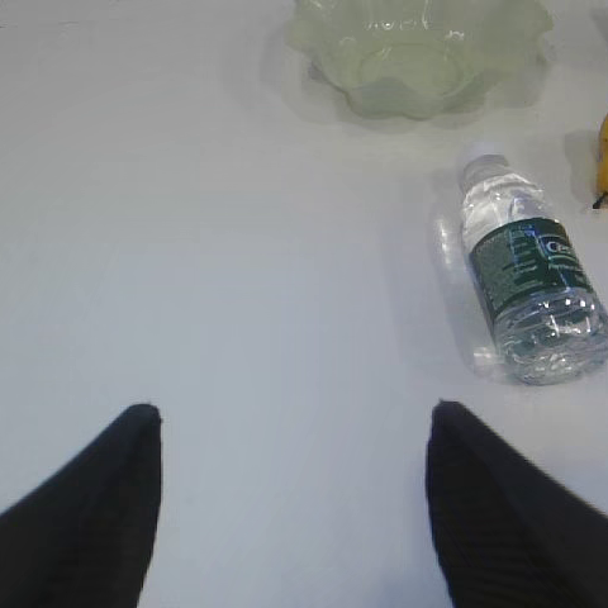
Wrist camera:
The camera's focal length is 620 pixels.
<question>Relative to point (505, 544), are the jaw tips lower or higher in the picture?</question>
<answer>higher</answer>
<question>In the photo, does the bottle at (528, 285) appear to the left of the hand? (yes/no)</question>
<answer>no</answer>
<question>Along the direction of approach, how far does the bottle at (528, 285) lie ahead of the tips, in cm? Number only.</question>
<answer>22.6</answer>
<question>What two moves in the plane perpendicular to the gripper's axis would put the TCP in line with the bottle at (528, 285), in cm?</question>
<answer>right by 13.4, down by 5.4</answer>
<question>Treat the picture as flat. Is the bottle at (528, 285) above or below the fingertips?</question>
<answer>above</answer>
